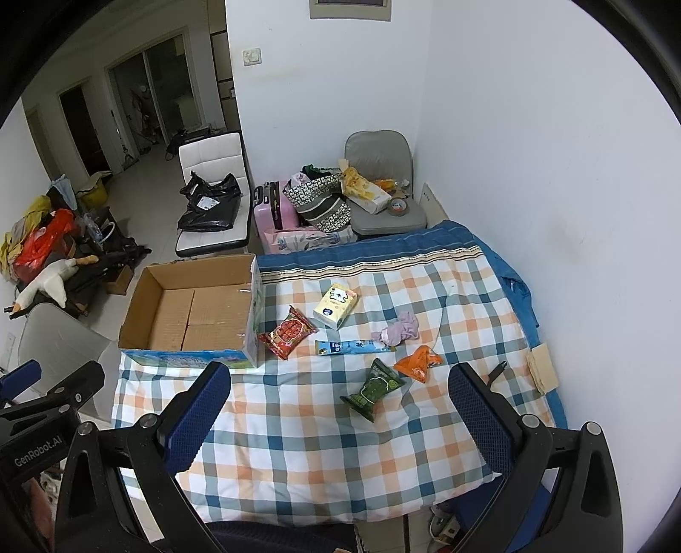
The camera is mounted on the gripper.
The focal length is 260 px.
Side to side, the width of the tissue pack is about 74 millimeters.
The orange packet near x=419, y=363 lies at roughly 529 millimeters from the camera.
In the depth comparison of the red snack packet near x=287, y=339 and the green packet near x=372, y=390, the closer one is the green packet.
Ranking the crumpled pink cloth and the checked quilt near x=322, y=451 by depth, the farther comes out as the crumpled pink cloth.
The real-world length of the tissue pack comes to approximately 107 millimeters.
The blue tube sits 567 millimeters from the camera.
